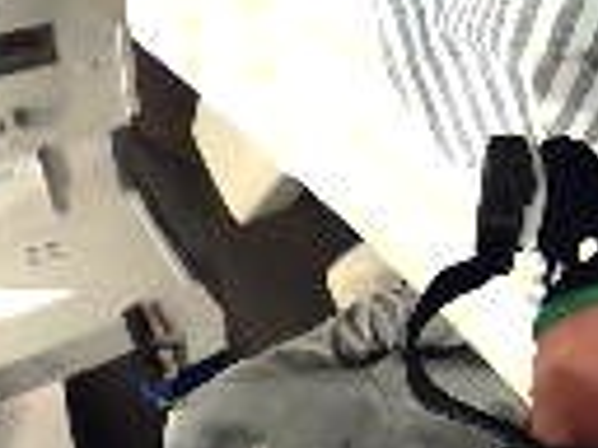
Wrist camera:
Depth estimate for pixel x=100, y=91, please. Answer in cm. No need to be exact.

Seen from the camera, pixel x=100, y=91 lies at a depth of 270 centimetres.

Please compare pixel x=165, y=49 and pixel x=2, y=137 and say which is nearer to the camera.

Looking at pixel x=165, y=49 and pixel x=2, y=137, what sits nearer the lens is pixel x=165, y=49.

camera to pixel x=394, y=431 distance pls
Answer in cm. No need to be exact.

Pixel x=394, y=431 lies at roughly 41 centimetres from the camera.

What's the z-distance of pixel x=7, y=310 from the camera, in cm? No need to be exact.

From the viewpoint of this photo, pixel x=7, y=310 is 284 centimetres away.

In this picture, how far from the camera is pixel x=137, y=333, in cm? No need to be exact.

The distance from the camera to pixel x=137, y=333 comes out to 267 centimetres.

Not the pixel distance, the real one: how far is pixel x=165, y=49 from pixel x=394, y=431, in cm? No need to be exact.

Pixel x=165, y=49 and pixel x=394, y=431 are 68 centimetres apart.

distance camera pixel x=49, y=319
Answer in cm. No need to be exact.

Pixel x=49, y=319 appears at a camera distance of 253 centimetres.

